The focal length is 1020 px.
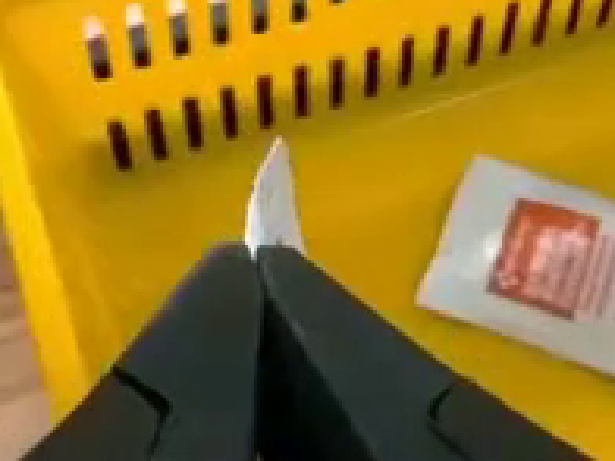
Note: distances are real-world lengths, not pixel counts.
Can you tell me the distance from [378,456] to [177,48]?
0.372 ft

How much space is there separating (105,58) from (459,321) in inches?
2.96

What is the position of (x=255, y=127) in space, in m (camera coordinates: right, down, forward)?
(-0.010, -0.019, 0.188)

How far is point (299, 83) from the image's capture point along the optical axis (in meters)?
0.187

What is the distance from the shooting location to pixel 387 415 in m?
0.072

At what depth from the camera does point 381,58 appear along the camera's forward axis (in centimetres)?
18.6

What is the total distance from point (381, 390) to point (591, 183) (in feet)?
0.427

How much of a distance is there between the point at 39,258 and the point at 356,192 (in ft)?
0.265

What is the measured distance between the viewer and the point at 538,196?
191mm

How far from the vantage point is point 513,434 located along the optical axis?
0.231 ft

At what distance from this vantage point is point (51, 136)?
160 mm

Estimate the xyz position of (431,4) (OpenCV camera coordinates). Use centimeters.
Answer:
(2.1, -4.0, 18.1)

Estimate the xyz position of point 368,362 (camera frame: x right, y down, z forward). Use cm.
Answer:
(0.4, 1.0, 8.0)

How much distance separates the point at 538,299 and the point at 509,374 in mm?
14

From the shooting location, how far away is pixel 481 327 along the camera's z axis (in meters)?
0.180

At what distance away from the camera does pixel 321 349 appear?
8.2 centimetres

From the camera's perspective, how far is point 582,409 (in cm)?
17.7

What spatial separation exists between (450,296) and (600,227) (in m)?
0.031
